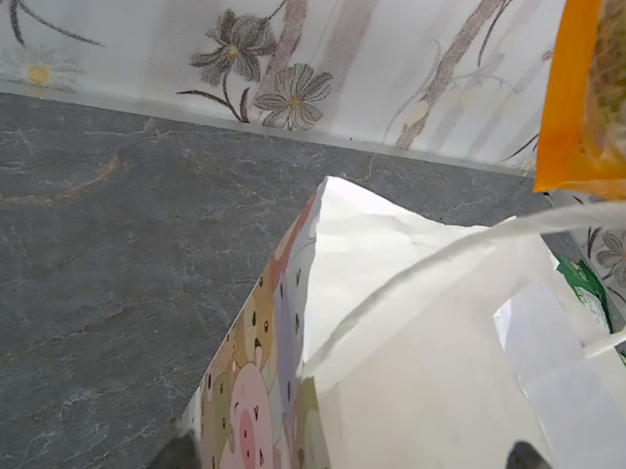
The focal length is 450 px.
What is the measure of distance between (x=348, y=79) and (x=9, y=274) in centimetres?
43.2

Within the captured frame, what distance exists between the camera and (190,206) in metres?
0.473

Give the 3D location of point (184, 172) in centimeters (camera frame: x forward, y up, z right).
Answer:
(49.3, 6.4, -13.4)

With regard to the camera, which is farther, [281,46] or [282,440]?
[281,46]

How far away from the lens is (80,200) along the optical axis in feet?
1.398

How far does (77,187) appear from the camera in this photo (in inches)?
17.01

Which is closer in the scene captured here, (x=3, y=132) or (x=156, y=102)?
(x=3, y=132)

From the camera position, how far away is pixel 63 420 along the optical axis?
0.333 meters

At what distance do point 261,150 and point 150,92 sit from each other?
14.3 cm

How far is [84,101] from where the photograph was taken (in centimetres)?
49.4

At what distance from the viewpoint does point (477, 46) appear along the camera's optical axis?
0.623 m

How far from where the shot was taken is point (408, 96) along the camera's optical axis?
0.660 metres

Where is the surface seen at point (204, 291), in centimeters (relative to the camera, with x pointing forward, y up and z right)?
(42.9, -4.7, -9.7)

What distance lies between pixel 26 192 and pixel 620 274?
90.8 cm

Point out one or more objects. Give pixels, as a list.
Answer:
- white paper bag [425,396]

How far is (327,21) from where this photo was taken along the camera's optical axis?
53.0 centimetres

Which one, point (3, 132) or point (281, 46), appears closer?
point (3, 132)

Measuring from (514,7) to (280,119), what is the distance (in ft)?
1.163
